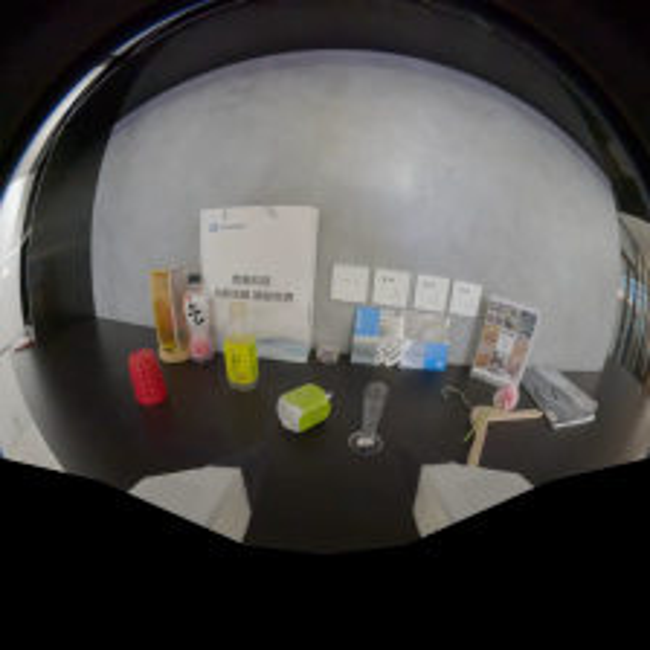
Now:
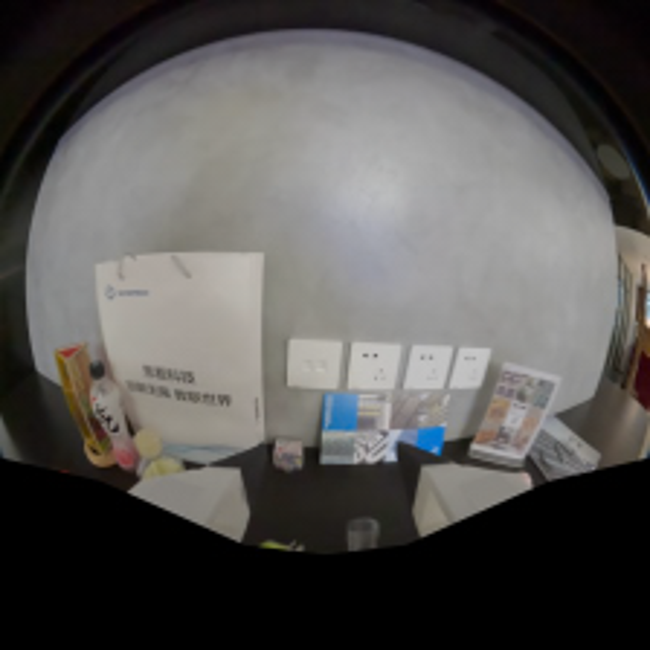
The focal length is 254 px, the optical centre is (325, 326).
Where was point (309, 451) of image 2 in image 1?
[343, 355]
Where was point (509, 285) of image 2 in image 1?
[495, 239]
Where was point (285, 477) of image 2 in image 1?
[323, 368]
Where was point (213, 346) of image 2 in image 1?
[286, 259]
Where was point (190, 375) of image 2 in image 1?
[267, 279]
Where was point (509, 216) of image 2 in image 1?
[493, 188]
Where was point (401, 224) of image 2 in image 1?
[408, 193]
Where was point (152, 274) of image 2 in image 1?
[249, 215]
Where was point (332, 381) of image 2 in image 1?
[361, 296]
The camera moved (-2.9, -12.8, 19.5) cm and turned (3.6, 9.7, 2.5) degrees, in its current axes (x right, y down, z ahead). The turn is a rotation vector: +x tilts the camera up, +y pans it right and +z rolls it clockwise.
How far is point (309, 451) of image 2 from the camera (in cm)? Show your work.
Same point in image 1: (343, 355)
Lens distortion: too large to triangulate
Estimated depth ≈ 45.1 cm
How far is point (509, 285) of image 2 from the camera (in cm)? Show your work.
Same point in image 1: (495, 239)
Lens distortion: too large to triangulate
Estimated depth ≈ 39.9 cm
